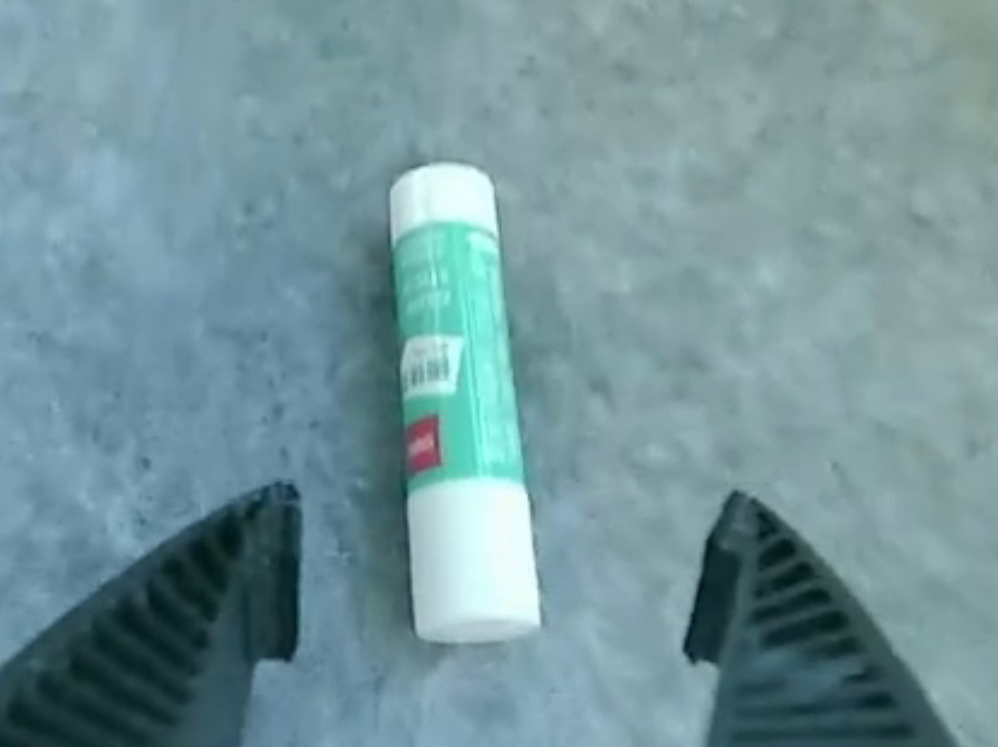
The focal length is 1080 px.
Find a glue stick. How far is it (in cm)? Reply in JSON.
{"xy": [466, 500], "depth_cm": 17.2}
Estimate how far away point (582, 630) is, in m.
0.183
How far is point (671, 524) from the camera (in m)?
0.194
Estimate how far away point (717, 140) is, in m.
0.238
